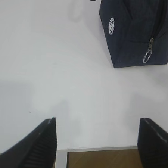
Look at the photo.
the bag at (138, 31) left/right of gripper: right
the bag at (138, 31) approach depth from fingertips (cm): 25
